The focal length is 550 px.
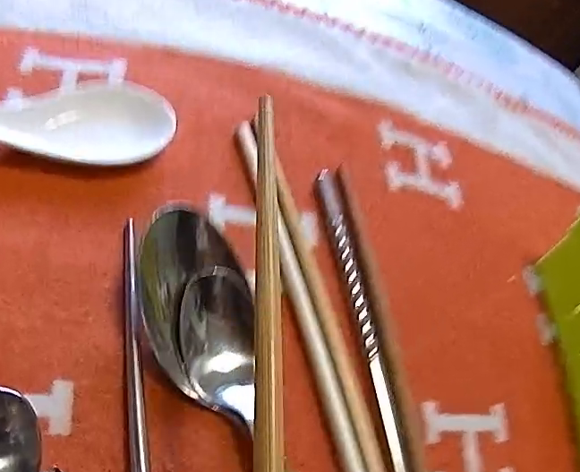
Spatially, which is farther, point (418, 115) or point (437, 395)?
point (418, 115)

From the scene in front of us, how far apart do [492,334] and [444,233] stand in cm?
5.4

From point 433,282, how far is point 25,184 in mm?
172

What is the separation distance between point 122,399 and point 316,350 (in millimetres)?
69

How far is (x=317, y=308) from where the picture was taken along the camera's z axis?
199mm

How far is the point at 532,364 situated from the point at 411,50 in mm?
220

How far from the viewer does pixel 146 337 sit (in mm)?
167

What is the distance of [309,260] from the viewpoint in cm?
20.7

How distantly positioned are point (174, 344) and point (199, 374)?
12 millimetres

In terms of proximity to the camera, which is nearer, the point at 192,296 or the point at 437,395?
the point at 192,296

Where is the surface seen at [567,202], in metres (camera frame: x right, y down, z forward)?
(0.190, -0.031, 0.348)

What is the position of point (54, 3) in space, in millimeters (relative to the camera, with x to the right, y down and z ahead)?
(-112, -122, 240)

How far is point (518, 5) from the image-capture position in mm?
850

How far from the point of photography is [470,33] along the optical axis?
1.449ft

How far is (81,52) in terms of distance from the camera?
22.7 centimetres

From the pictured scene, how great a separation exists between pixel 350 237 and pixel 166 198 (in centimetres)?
7.6

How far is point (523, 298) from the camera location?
0.872 feet

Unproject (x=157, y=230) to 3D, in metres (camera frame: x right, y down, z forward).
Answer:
(-0.040, -0.002, 0.164)

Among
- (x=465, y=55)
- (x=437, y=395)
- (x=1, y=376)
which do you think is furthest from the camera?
(x=465, y=55)

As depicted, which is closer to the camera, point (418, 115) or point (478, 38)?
point (418, 115)

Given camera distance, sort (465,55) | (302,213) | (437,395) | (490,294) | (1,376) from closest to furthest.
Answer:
(1,376) → (437,395) → (302,213) → (490,294) → (465,55)

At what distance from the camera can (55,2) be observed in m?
0.241

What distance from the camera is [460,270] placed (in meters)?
0.252
